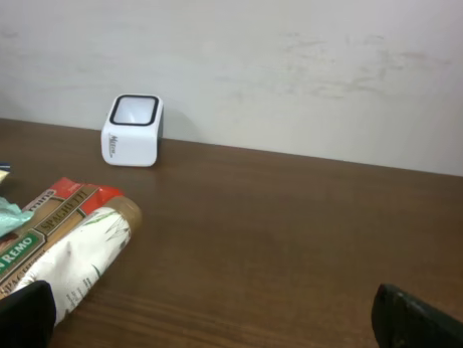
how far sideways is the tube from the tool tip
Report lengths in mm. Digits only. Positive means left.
121
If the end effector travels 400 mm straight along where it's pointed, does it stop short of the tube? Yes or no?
no
